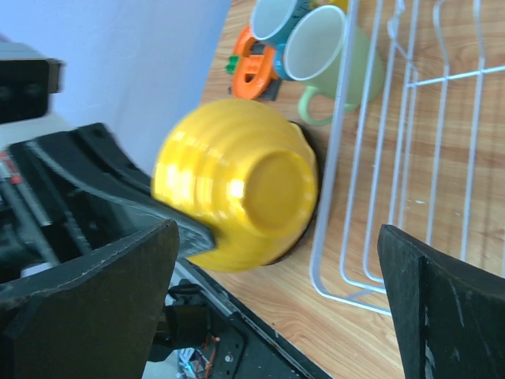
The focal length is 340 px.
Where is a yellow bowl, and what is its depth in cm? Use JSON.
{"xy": [236, 178], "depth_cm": 19.7}
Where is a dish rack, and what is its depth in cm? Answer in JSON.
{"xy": [503, 148], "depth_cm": 29.9}
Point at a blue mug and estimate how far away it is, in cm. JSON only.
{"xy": [278, 15], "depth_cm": 41.9}
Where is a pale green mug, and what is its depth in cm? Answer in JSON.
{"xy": [315, 43], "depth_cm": 37.8}
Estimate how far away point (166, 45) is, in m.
0.675
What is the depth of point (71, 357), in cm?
7.7
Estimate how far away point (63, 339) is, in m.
0.074
